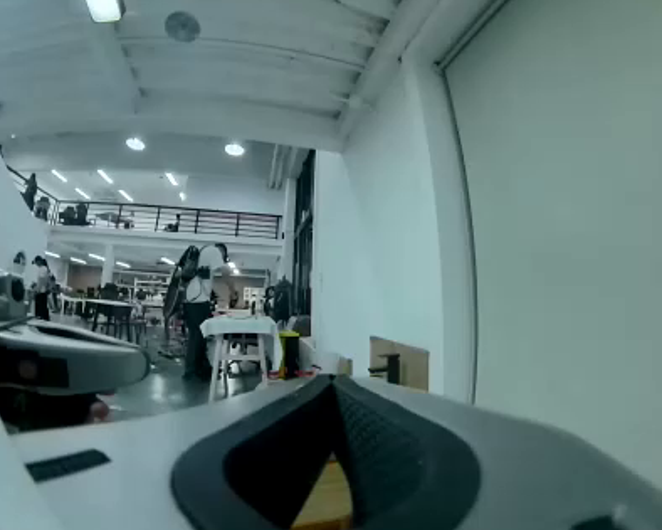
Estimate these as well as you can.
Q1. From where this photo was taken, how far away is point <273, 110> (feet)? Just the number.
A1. 6.9

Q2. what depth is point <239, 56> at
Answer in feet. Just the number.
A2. 4.9

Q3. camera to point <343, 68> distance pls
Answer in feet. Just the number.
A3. 5.4

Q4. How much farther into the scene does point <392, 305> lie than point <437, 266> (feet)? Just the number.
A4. 1.2

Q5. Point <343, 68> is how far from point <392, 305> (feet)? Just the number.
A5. 5.9

